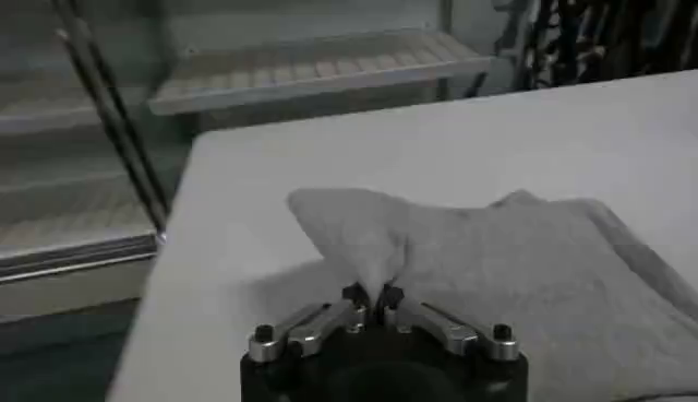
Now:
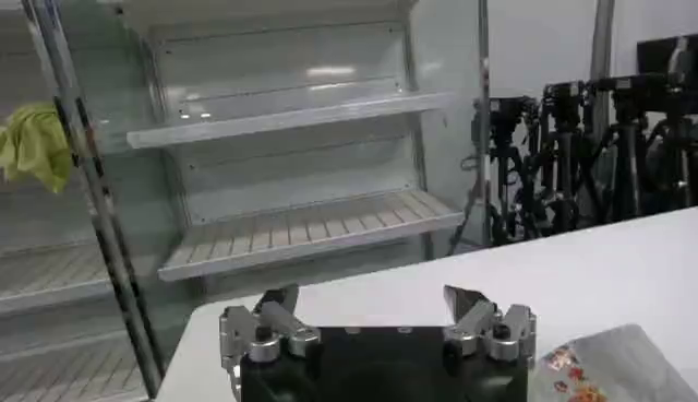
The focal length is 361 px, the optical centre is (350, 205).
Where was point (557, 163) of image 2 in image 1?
[608, 7]
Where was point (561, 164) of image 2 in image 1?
[611, 9]
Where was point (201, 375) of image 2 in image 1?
[214, 196]
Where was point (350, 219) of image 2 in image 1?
[362, 57]
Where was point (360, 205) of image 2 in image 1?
[373, 45]
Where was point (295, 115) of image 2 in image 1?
out of view
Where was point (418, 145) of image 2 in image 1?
out of view
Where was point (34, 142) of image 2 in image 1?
out of view
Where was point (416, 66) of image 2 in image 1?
out of view
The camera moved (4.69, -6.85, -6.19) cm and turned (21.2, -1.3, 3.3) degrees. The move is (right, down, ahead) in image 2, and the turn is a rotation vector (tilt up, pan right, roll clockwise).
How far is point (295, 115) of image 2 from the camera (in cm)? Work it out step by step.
Same point in image 1: out of view, so can't triangulate
Depth ≈ 95.2 cm
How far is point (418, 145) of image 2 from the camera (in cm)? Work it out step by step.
Same point in image 1: out of view, so can't triangulate
Depth ≈ 139.9 cm
